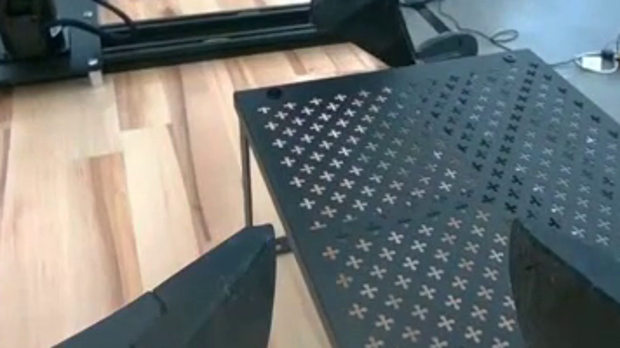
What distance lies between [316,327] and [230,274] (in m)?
0.317

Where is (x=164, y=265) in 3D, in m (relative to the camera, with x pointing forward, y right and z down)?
(0.418, -0.104, 0.065)

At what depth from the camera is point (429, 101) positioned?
340mm

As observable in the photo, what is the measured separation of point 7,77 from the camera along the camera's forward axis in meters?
0.550

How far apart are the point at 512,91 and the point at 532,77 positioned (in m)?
0.026

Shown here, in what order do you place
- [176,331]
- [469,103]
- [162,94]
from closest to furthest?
[176,331]
[469,103]
[162,94]

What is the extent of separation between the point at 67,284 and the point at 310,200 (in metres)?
0.220

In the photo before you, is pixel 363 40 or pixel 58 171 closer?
pixel 363 40

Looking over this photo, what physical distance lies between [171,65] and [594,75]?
7.232 ft

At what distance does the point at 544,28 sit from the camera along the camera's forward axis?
100.93 inches

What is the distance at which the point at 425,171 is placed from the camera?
293mm

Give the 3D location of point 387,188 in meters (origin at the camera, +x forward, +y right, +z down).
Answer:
(0.282, 0.039, 0.007)

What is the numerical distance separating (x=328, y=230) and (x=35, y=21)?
0.431 meters

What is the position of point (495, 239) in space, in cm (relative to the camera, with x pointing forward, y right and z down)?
(26.2, 8.7, 3.1)

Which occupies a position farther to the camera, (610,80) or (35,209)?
(610,80)

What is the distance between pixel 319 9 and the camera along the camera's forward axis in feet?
1.160

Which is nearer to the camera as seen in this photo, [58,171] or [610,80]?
[58,171]

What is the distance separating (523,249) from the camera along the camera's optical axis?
9.8cm

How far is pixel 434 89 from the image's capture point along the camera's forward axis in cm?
35.0

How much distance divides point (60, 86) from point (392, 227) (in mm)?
443

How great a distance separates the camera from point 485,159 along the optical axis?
0.302m

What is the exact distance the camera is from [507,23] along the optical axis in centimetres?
260.3

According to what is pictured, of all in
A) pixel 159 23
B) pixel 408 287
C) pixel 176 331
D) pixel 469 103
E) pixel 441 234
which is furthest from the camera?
pixel 159 23
